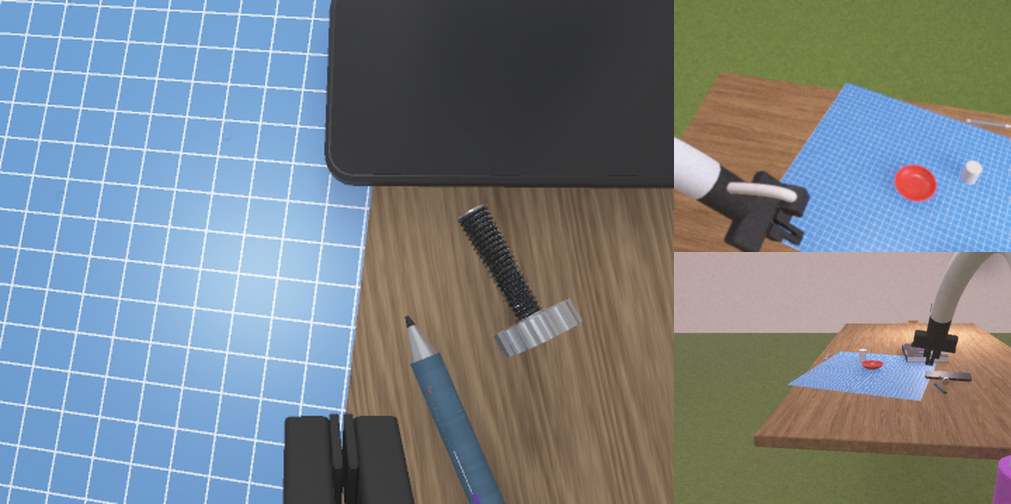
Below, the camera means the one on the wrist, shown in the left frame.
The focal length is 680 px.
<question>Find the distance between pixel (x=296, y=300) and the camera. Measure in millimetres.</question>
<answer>From the lens, pixel (x=296, y=300) is about 217 millimetres away.</answer>
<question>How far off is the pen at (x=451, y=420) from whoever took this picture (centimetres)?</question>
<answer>The z-distance from the camera to the pen at (x=451, y=420) is 19.9 centimetres.</answer>
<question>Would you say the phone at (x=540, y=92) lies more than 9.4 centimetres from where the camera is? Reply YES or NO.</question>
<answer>YES.</answer>
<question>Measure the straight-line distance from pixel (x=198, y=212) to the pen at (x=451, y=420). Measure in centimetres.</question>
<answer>The distance of pixel (x=198, y=212) from the pen at (x=451, y=420) is about 10.4 centimetres.</answer>
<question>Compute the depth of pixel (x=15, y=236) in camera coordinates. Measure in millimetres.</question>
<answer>In camera coordinates, pixel (x=15, y=236) has a depth of 228 millimetres.</answer>
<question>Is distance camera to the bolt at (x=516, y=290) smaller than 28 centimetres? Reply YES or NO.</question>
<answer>YES.</answer>
